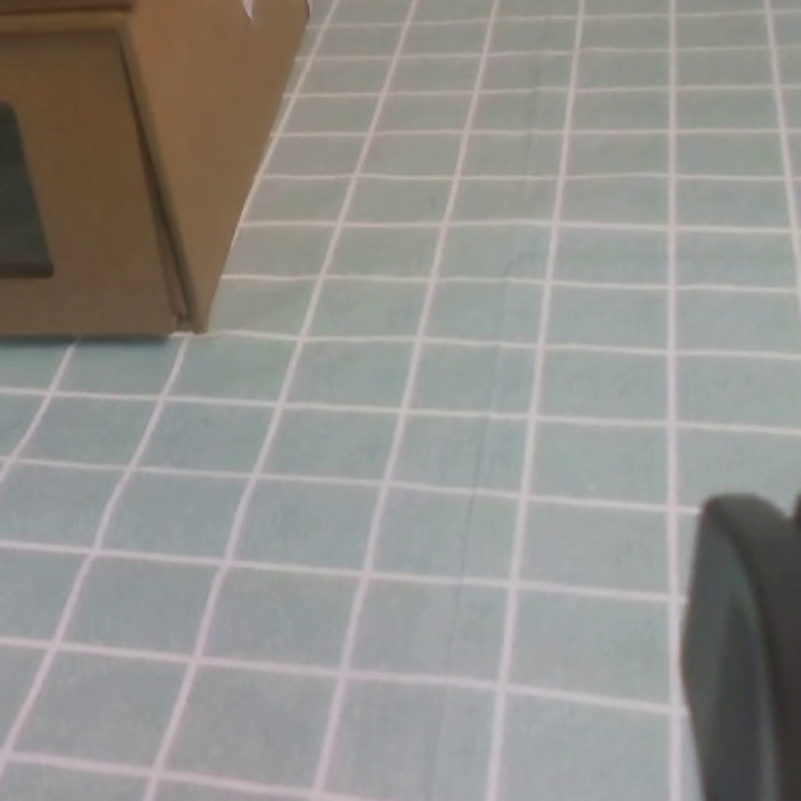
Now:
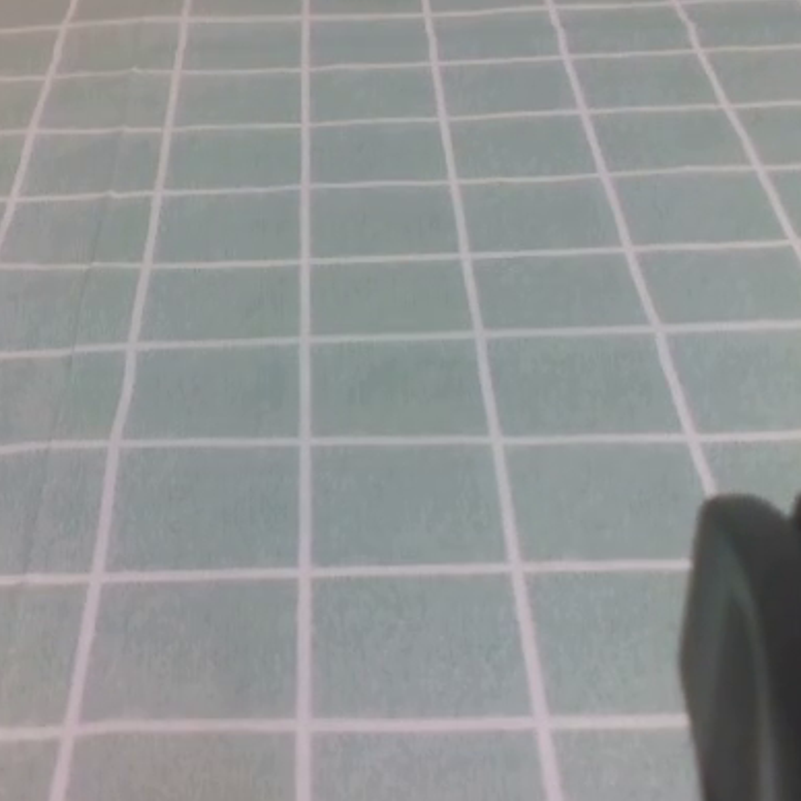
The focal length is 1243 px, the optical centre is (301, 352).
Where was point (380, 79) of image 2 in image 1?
[746, 306]
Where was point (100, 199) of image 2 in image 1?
[480, 418]
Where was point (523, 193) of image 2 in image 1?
out of view
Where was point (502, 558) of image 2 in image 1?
out of view
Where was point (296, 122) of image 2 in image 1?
[662, 349]
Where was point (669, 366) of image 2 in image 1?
out of view
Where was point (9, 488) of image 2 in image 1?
[411, 717]
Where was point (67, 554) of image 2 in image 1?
[462, 794]
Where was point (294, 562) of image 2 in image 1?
out of view
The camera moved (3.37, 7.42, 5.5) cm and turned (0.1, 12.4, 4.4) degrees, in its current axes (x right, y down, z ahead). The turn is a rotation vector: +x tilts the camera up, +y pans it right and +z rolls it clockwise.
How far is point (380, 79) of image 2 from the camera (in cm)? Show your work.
Same point in image 1: (746, 306)
Lens distortion: small
Corrected for the turn = (746, 306) rotated by (-0.1, -12.4, -4.4) degrees = (456, 288)
Parallax in y = 288 - 79 = 209 px
Pixels from centre = 288 - 352 = -64 px
Depth = (focal length * move down - pixels from centre * move ahead) / parallax = (1243 * 7.42 - (-64) * 5.5) / 209 = (9223.06 - (-352)) / 209 = 9575.06 / 209 = 45.8 cm
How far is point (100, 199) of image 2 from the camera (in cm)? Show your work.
Same point in image 1: (480, 418)
Lens distortion: small
Corrected for the turn = (480, 418) rotated by (-0.1, -12.4, -4.4) degrees = (214, 416)
Parallax in y = 416 - 199 = 217 px
Pixels from centre = 416 - 352 = 64 px
Depth = (focal length * move down - pixels from centre * move ahead) / parallax = (1243 * 7.42 - 64 * 5.5) / 217 = (9223.06 - 352) / 217 = 8871.06 / 217 = 40.9 cm
